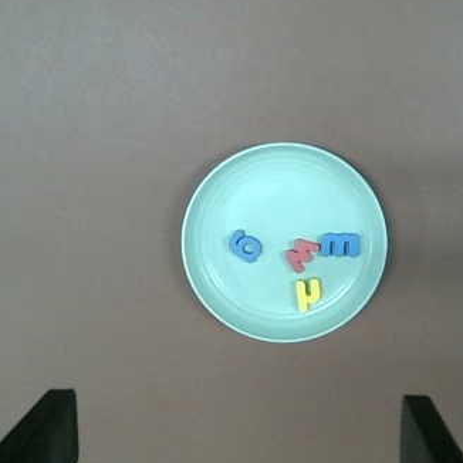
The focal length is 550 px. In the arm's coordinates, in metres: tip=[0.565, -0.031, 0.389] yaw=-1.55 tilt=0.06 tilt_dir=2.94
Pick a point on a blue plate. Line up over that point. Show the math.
Blue plate: at (276, 193)
Spot straight below the gripper: (271, 217)
Error right in the image: about 0.005 m
Error up in the image: about 0.024 m
Image right, in the arm's axes = (cos(yaw), sin(yaw)) = (cos(-1.55), sin(-1.55)) = (0.021, -1.000)
Image up, in the arm's axes = (-sin(yaw), cos(yaw)) = (1.000, 0.021)
Move = error right * image right + error up * image up = 0.005 * (0.021, -1.000) + 0.024 * (1.000, 0.021) = (0.024, -0.004) m
Target = tip + move = (0.565, -0.031) + (0.024, -0.004) = (0.589, -0.035) m
Length of the move = sqrt(0.024^2 + (-0.004)^2) = 0.024 m
Lined up before the move (within 0.02 m)? 0.024 >= 0.02, so no
